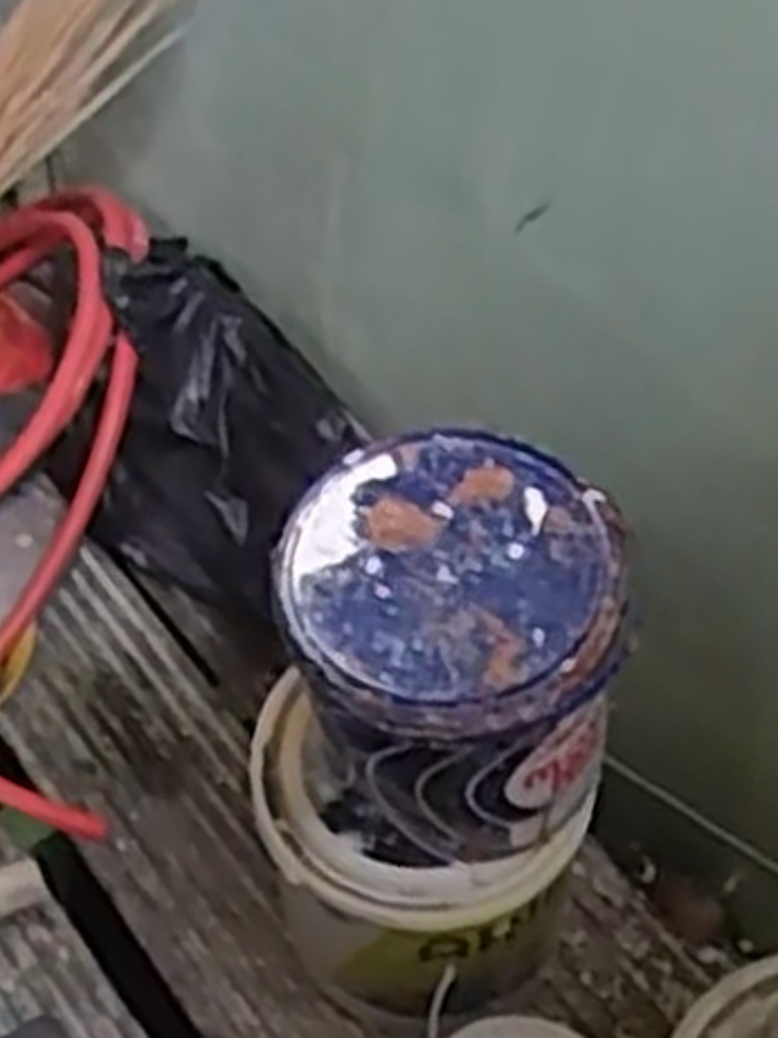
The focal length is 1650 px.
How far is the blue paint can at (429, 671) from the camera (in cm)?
80.3
